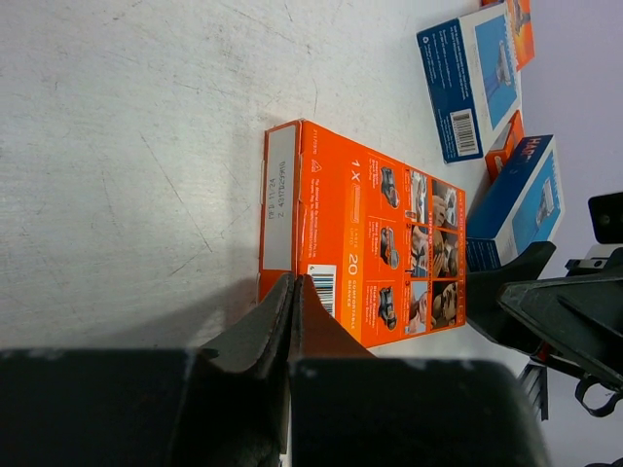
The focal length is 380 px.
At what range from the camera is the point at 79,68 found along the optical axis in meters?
0.113

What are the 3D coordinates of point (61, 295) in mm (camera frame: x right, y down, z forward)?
(-71, 16, 109)

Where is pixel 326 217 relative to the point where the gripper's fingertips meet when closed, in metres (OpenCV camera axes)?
(0.012, -0.026, 0.014)

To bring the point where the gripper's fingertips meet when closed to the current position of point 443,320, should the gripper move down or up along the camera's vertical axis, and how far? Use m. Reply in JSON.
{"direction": "down", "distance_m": 0.036}

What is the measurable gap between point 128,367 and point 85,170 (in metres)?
0.102

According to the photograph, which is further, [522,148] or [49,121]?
[522,148]

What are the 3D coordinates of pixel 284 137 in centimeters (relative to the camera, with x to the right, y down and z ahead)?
(-1.0, -4.2, 16.1)

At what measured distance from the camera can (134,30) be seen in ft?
0.415

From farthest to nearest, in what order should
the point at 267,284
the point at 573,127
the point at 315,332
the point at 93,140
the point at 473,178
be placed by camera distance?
the point at 573,127
the point at 473,178
the point at 267,284
the point at 93,140
the point at 315,332

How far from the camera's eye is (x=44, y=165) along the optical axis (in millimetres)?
106

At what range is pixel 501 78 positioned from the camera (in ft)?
1.270

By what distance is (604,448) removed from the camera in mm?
625

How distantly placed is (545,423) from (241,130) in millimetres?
782

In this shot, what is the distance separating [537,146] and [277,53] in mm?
371

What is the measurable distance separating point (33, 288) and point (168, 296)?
41mm

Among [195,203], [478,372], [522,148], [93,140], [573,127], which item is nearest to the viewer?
[478,372]

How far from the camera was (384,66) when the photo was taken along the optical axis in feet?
0.851

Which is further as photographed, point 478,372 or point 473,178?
point 473,178

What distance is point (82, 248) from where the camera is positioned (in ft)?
0.372

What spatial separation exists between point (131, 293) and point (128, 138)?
5.1 centimetres

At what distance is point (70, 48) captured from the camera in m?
0.112

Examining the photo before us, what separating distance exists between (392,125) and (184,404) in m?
0.261

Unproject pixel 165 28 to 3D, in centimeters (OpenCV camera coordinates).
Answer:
(-5.1, -7.5, 13.5)

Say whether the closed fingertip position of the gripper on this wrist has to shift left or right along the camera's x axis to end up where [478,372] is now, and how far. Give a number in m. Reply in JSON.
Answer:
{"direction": "right", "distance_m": 0.019}

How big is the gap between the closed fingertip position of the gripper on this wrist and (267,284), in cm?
1.9

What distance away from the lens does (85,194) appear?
11.4 cm

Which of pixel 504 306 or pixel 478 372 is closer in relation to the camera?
pixel 478 372
